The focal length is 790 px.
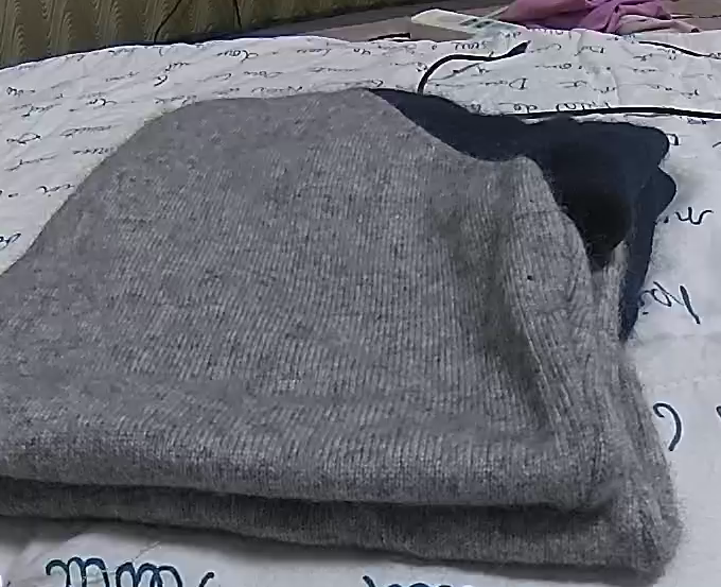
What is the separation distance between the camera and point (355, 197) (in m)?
0.255

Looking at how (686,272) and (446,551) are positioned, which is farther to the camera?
(686,272)

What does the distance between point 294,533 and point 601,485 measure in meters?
0.065

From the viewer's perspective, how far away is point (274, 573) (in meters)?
0.158

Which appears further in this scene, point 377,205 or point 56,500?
point 377,205

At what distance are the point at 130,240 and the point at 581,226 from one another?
0.137m

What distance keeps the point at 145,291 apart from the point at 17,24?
1032mm

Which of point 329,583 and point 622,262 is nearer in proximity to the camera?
point 329,583

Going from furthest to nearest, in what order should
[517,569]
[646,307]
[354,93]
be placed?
[354,93], [646,307], [517,569]

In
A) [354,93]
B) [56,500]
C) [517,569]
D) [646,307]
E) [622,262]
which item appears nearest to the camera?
[517,569]

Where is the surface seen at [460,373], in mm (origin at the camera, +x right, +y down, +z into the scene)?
(24, 19, 186)

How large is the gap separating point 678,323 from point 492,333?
2.96 inches

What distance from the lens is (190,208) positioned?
0.261m

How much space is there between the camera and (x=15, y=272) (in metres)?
0.247

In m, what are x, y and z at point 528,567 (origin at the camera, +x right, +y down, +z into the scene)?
(0.034, 0.055, 0.150)

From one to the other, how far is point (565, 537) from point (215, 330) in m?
0.107

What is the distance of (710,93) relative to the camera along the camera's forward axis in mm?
516

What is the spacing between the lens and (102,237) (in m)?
0.247

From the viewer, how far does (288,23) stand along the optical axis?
51.99 inches

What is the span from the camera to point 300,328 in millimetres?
208

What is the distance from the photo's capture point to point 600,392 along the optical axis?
0.157m

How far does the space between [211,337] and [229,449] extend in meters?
0.052

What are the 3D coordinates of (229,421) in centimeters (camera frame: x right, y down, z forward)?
(-2.9, 2.7, 16.9)
